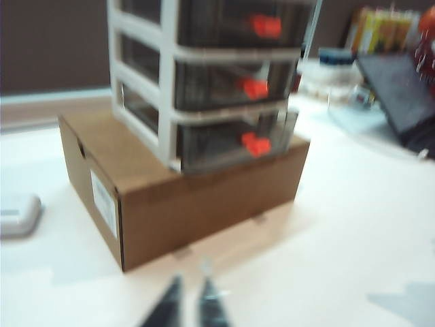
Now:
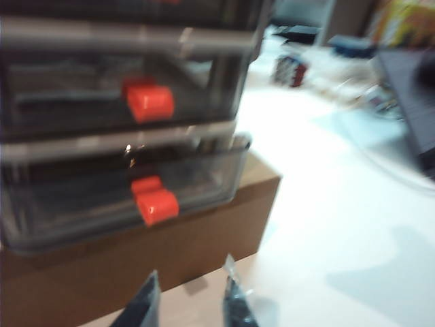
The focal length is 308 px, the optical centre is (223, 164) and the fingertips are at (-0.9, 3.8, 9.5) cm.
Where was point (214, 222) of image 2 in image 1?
[272, 171]
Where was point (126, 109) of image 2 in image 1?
[240, 94]
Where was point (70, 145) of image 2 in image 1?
[217, 113]
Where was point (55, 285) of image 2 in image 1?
[194, 205]
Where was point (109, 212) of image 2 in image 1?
[230, 153]
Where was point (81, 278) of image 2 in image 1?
[205, 203]
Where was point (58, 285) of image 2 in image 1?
[195, 205]
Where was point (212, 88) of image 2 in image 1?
[270, 84]
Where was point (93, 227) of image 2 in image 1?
[222, 161]
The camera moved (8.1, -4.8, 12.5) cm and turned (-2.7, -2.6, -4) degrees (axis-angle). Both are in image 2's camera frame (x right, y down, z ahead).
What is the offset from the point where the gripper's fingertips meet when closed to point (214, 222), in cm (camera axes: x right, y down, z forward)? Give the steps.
Same point in image 1: (272, 171)
Lens distortion: small
Corrected for the turn = (272, 171) rotated by (2.7, 2.6, 4) degrees = (286, 160)
Disparity in x = 286 − 214 = 72 px
Pixels from centre = 286 − 223 = 63 px
Depth = (focal length × move right − pixels from centre × move ahead) ÷ disparity = (308 × 8.1 − 63 × 12.5) ÷ 72 = (2494.8 − 787.5) ÷ 72 = 1707.3 ÷ 72 = 23.7 cm
Right of the camera = (x − centre x) × depth ÷ focal length = (214 − 223) × 23.7 ÷ 308 = -0.7 cm
Down from the camera = (y − centre y) × depth ÷ focal length = (222 − 164) × 23.7 ÷ 308 = 4.5 cm
Offset = (right, down, depth) − fingertips = (-0.7, 4.5, 23.7) − (-0.9, 3.8, 9.5) = (0.2, 0.7, 14.2) cm
Would the fingertips close on that exact spot? no
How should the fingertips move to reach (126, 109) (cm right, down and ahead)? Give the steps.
Same point in image 1: (240, 94)
Lens distortion: small
Corrected for the turn = (240, 94) rotated by (2.7, 2.6, 4) degrees = (260, 80)
Disparity in x = 260 − 126 = 134 px
Pixels from centre = 260 − 223 = 37 px
Depth = (focal length × move right − pixels from centre × move ahead) ÷ disparity = (308 × 8.1 − 37 × 12.5) ÷ 134 = (2494.8 − 462.5) ÷ 134 = 2032.3 ÷ 134 = 15.2 cm
Right of the camera = (x − centre x) × depth ÷ focal length = (126 − 223) × 15.2 ÷ 308 = -4.8 cm
Down from the camera = (y − centre y) × depth ÷ focal length = (109 − 164) × 15.2 ÷ 308 = -2.7 cm
Offset = (right, down, depth) − fingertips = (-4.8, -2.7, 15.2) − (-0.9, 3.8, 9.5) = (-3.9, -6.5, 5.7) cm
Would the fingertips close on that exact spot? no
